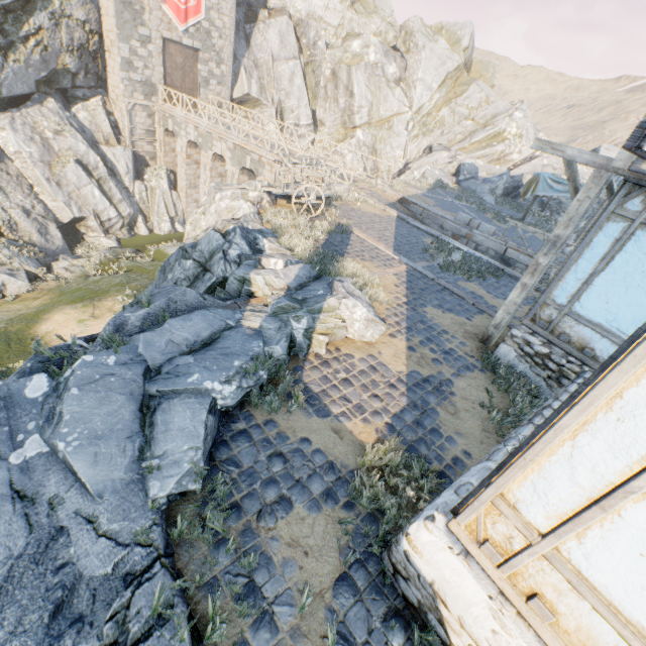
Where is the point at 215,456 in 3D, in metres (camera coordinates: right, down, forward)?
(-1.32, 1.65, 3.98)

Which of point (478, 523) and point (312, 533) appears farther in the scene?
point (312, 533)

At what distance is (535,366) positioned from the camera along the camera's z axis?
6547mm

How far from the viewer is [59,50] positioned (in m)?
19.5

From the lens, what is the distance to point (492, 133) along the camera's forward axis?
2952cm

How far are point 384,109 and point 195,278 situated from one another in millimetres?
32018

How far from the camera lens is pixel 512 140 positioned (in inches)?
1156

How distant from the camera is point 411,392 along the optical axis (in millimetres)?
5762

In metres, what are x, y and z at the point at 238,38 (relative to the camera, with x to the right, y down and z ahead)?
(-7.31, -24.64, 28.02)

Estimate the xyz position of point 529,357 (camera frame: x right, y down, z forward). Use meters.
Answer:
(4.22, 0.71, 6.60)

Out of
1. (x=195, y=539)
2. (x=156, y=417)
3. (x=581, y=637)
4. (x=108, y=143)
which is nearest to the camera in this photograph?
(x=581, y=637)

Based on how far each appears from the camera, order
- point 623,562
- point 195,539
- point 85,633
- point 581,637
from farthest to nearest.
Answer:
1. point 195,539
2. point 85,633
3. point 581,637
4. point 623,562

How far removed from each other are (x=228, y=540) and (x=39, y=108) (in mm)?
27638

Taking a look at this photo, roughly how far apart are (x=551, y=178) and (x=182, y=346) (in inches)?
814

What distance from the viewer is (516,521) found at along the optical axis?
2430 millimetres

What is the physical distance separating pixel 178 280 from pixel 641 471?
29.7 feet

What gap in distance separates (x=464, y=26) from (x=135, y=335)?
43.4 m

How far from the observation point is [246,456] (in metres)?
4.07

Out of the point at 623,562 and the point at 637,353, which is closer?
the point at 637,353

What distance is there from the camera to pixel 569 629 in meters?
2.30

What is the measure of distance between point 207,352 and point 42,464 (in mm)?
2206

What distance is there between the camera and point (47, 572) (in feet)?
8.56
